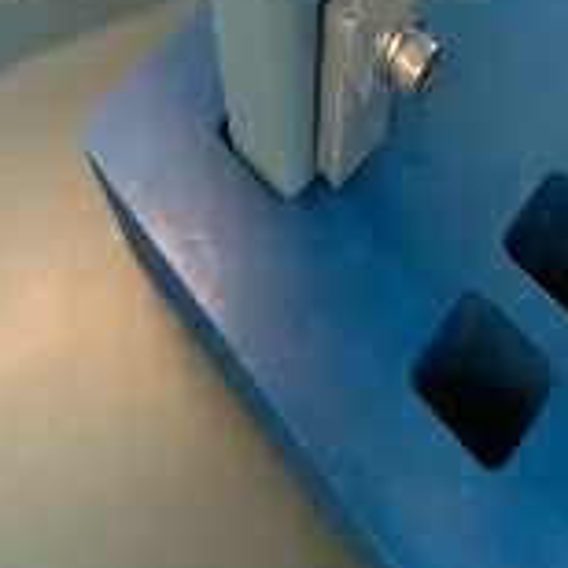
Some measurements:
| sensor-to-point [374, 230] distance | 13.6 centimeters |
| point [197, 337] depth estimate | 17.7 centimeters |
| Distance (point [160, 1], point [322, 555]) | 18.2 centimeters |
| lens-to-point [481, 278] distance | 13.0 centimeters |
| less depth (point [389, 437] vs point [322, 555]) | point [389, 437] |
